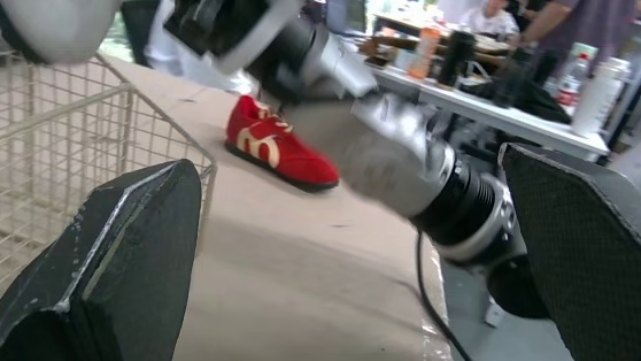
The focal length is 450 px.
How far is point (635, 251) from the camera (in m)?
0.062
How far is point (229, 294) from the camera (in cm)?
32.9
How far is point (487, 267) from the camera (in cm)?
30.4
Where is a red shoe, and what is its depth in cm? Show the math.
Location: (259, 137)
Opposite edges: (230, 117), (334, 186)
Apparent size = √((334 - 230)² + (186 - 117)²) = 125 px
Actual size ≈ 15.1 cm
Depth = focal length × actual size / apparent size = 450 × 15.1 / 125 = 54.4 cm
